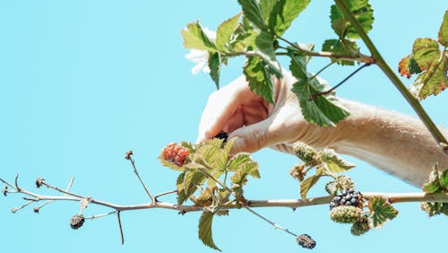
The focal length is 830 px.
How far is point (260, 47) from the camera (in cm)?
61.6
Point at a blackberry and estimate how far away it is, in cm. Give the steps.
Position in the image: (345, 214)
Edge pixels: (330, 214), (360, 213)
Size in the image = sqrt((360 - 330)**2 + (214 - 213)**2) = 30 px
Real size ~ 2.6 cm
Distance from the camera = focal length * real size / size in the image = 830 * 2.6 / 30 = 71.9 cm
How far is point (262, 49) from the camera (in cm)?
61.5
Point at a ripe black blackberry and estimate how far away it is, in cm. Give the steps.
Position in the image: (347, 199)
Edge pixels: (330, 203), (361, 196)
Size in the image = sqrt((361 - 330)**2 + (203 - 196)**2) = 32 px
Real size ~ 2.8 cm
Distance from the camera = focal length * real size / size in the image = 830 * 2.8 / 32 = 72.6 cm
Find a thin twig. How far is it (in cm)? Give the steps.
Position in the image: (339, 84)
Edge pixels: (310, 100), (370, 64)
Size in the image = sqrt((370 - 310)**2 + (100 - 64)**2) = 70 px
Real size ~ 5.6 cm
Distance from the camera = focal length * real size / size in the image = 830 * 5.6 / 70 = 66.4 cm
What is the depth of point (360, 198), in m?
0.738
